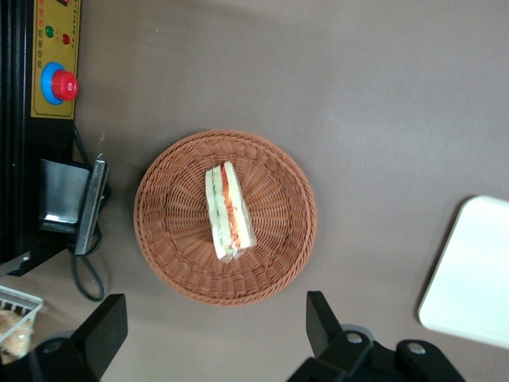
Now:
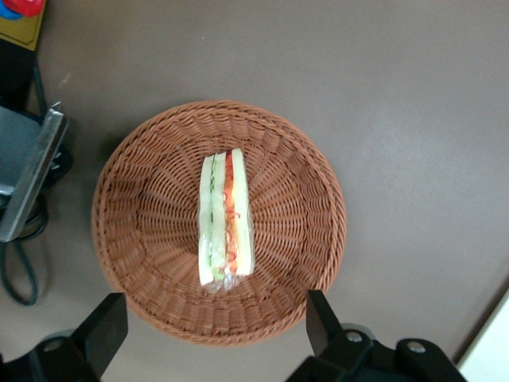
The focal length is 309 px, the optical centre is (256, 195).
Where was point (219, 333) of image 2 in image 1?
[239, 296]
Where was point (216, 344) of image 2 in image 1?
[238, 304]
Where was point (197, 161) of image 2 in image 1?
[201, 174]
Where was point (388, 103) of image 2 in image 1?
[332, 106]
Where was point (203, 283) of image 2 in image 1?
[219, 258]
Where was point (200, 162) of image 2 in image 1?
[203, 175]
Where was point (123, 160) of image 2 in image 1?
[149, 184]
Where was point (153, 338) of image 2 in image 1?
[193, 311]
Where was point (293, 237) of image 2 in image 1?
[281, 217]
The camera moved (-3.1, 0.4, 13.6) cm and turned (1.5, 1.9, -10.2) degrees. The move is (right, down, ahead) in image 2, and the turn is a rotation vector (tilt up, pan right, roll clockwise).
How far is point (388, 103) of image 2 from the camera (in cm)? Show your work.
In image 1: (332, 106)
Lens distortion: small
Corrected for the turn = (332, 106) rotated by (-1.5, -1.9, 10.2) degrees = (334, 129)
Disparity in x = 334 - 388 = -54 px
Pixels from centre = 334 - 256 = 78 px
Depth = (focal length * move right - pixels from centre * move ahead) / disparity = (309 * (-3.1) - 78 * 13.6) / (-54) = (-957.9 - 1060.8) / (-54) = -2018.7 / (-54) = 37.4 cm
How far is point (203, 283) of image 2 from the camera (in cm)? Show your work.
In image 1: (219, 258)
Lens distortion: small
Corrected for the turn = (219, 258) rotated by (-1.5, -1.9, 10.2) degrees = (197, 258)
Disparity in y = 258 - 283 = -25 px
Pixels from centre = 258 - 195 = 63 px
Depth = (focal length * move down - pixels from centre * move ahead) / disparity = (309 * 0.4 - 63 * 13.6) / (-25) = (123.6 - 856.8) / (-25) = -733.2 / (-25) = 29.3 cm
